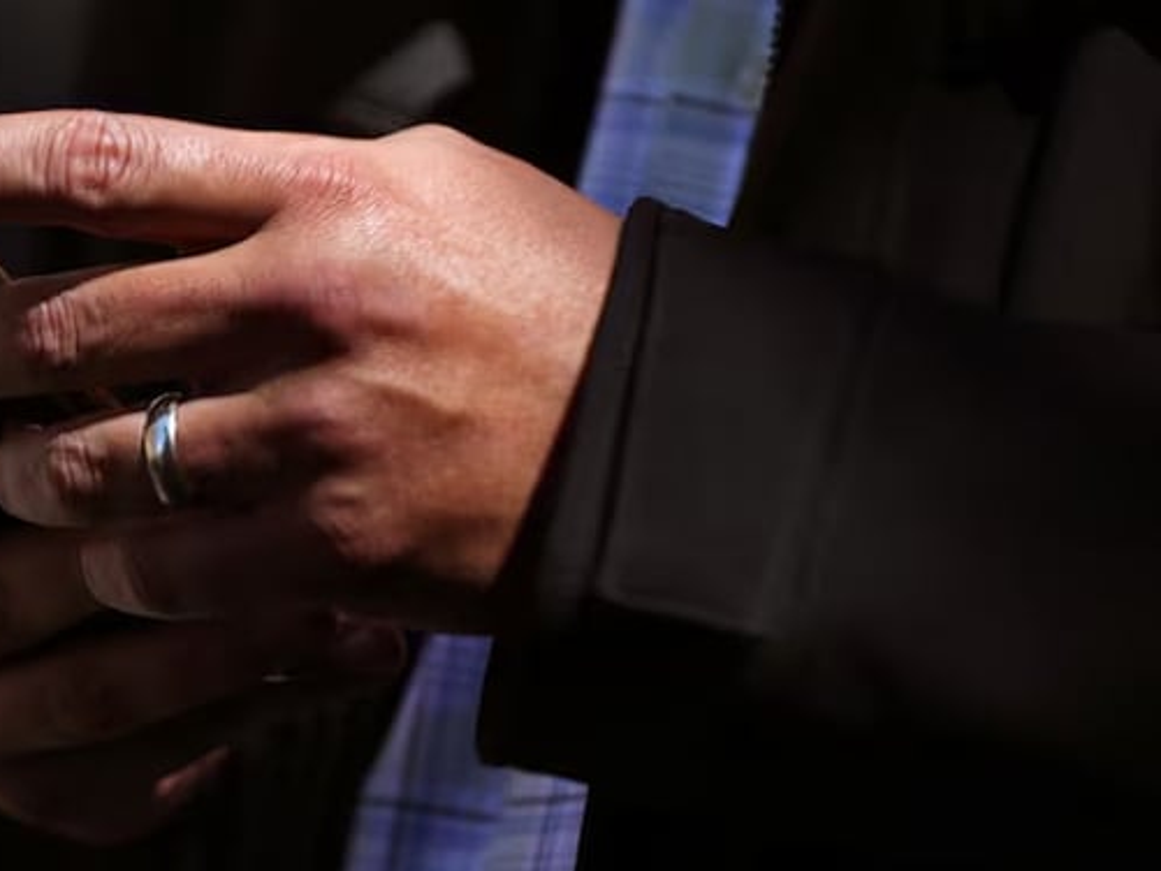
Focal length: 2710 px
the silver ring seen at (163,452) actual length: 19 mm
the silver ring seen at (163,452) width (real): 6 mm
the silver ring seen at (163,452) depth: 478 mm
